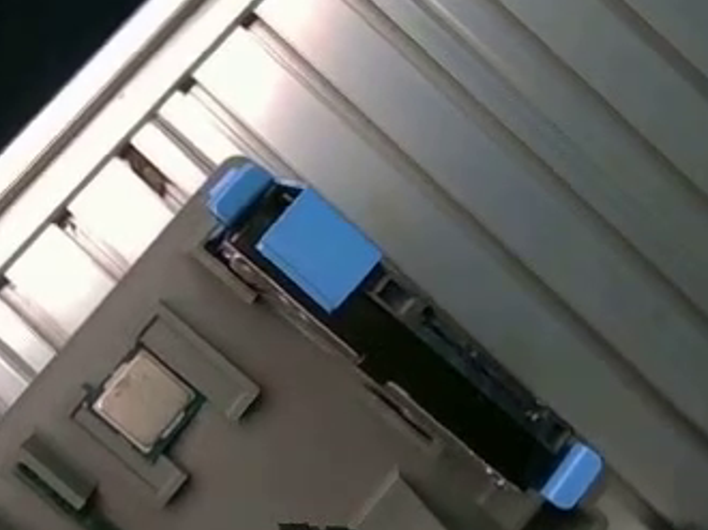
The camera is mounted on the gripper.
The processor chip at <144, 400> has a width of 3 centimeters.
